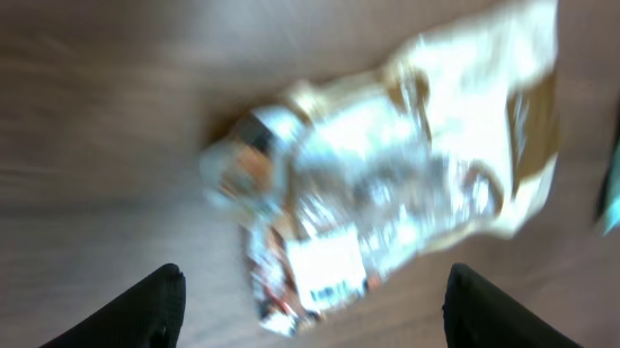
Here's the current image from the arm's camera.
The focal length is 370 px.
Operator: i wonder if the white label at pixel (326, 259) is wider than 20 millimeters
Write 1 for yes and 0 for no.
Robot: 1
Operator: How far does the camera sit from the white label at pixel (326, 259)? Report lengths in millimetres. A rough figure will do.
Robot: 196 millimeters.
